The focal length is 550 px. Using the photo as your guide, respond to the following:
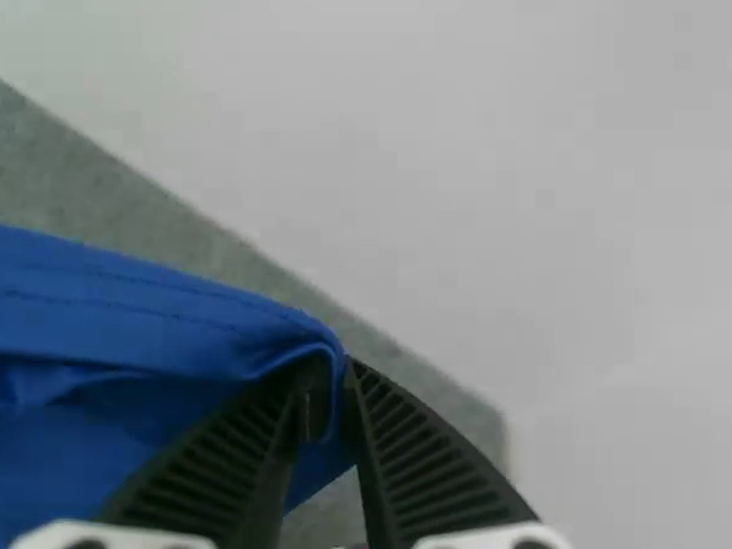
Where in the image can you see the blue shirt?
(114, 329)

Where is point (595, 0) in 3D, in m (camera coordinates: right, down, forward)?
(0.157, -0.188, 0.378)

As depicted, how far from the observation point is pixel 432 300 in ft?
1.974

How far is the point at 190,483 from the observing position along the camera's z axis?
0.088 metres

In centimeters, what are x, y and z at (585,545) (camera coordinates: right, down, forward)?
(21.1, 26.1, 53.6)

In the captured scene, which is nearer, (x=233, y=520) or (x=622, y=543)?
(x=233, y=520)

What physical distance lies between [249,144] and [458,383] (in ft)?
1.242

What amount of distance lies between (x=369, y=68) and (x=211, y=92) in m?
0.133

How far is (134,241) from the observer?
0.470 meters

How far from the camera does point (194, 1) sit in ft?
1.335

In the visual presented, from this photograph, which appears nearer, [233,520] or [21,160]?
[233,520]

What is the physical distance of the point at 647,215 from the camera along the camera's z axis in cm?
49.1

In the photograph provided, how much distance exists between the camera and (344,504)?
47.8 centimetres

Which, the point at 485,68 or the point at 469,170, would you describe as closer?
the point at 485,68

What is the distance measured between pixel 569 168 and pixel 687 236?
0.442 ft

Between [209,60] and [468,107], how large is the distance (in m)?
0.208

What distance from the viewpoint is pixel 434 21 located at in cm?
39.9

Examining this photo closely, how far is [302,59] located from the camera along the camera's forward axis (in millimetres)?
428
